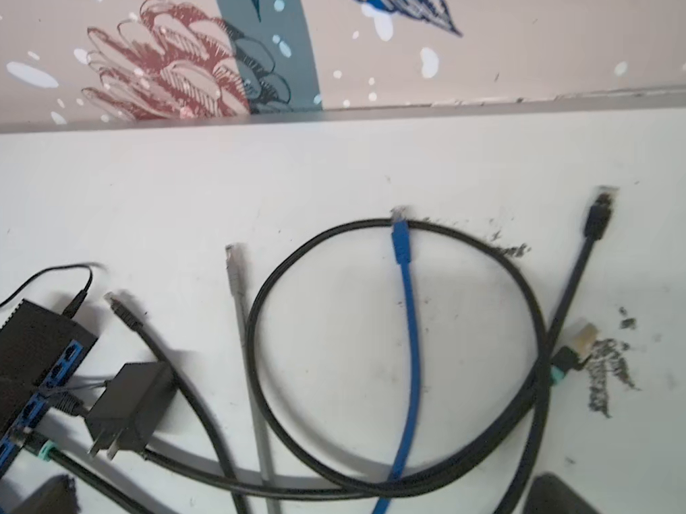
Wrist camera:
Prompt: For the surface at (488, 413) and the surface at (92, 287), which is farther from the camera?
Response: The surface at (92, 287).

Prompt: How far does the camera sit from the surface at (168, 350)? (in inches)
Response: 13.2in.

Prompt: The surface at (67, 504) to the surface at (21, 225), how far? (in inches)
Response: 18.0in.

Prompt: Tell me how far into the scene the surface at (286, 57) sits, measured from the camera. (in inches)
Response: 18.1in.

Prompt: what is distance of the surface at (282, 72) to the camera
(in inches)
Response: 18.6in.

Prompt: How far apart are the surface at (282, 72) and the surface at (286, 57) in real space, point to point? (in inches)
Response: 0.7in.

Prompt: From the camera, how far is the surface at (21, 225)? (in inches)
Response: 17.4in.

